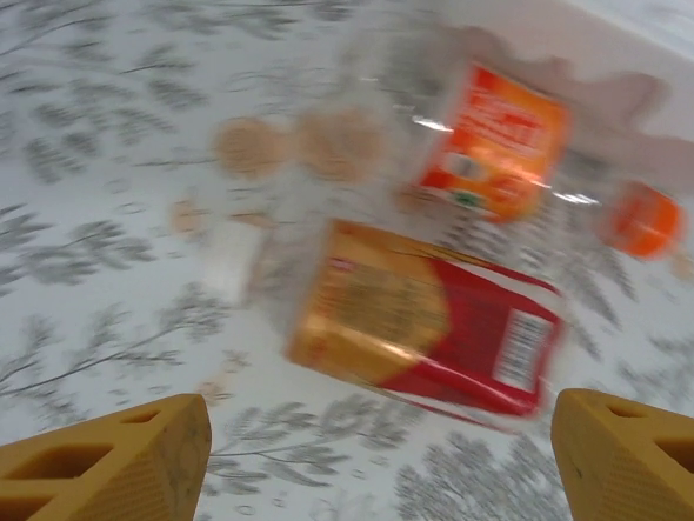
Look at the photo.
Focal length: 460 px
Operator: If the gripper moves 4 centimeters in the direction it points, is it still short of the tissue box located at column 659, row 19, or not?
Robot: Yes.
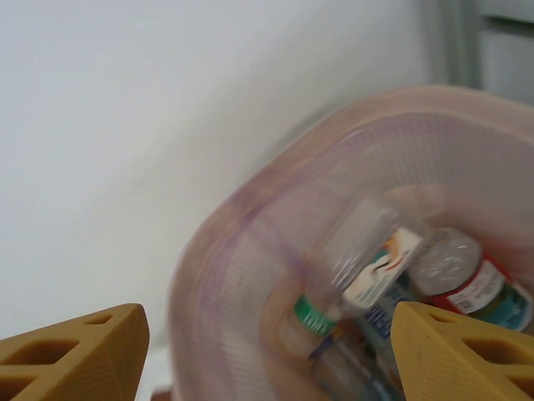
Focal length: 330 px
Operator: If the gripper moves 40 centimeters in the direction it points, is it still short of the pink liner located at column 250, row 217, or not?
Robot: No.
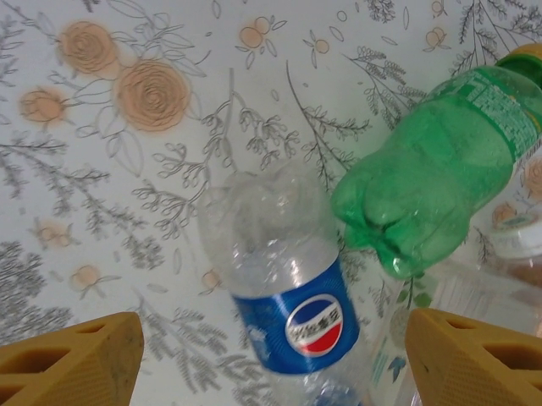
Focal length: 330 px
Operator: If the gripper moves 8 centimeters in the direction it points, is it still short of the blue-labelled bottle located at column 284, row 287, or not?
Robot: No.
